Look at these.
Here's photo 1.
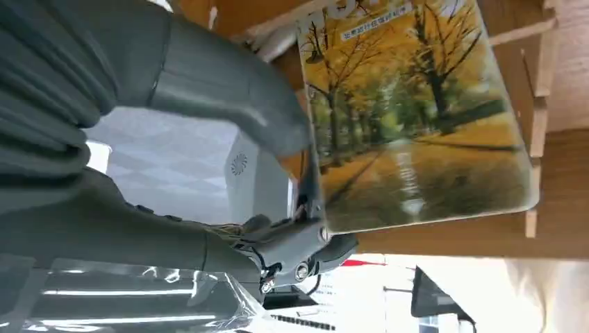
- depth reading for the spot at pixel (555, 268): 46.5 cm
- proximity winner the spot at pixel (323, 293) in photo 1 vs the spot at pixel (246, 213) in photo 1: the spot at pixel (246, 213) in photo 1
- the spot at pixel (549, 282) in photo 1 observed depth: 46.4 cm
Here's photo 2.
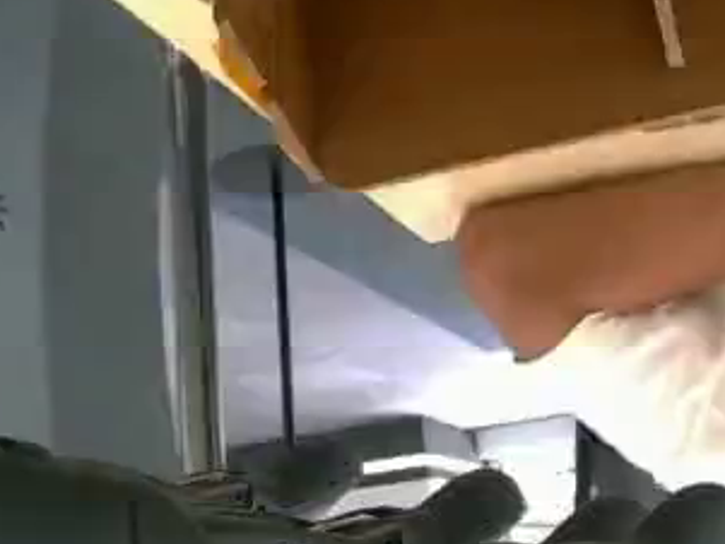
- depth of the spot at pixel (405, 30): 29.4 cm
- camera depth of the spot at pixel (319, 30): 30.1 cm
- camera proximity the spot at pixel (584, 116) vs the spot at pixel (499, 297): the spot at pixel (584, 116)
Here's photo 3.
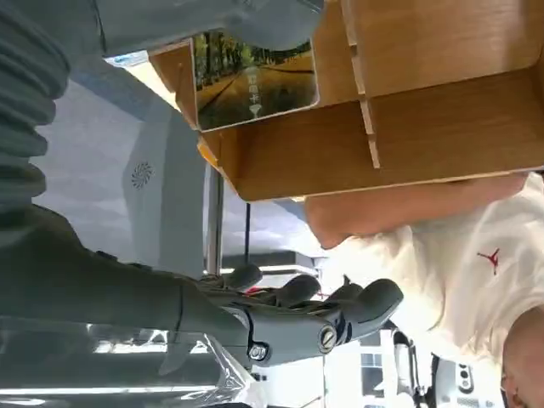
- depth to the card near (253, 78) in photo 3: 15.7 cm
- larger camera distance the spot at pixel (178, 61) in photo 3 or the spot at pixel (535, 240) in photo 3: the spot at pixel (535, 240) in photo 3
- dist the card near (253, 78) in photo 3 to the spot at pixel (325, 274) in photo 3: 599.8 cm
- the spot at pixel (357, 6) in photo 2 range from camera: 30.1 cm
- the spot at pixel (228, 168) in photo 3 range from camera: 25.2 cm
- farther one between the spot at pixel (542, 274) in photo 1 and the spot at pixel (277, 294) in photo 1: the spot at pixel (277, 294) in photo 1
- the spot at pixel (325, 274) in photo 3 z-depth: 596.5 cm
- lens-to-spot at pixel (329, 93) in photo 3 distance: 25.5 cm
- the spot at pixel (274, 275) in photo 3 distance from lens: 556.6 cm
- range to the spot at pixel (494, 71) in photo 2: 28.2 cm
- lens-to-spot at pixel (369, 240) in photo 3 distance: 63.0 cm
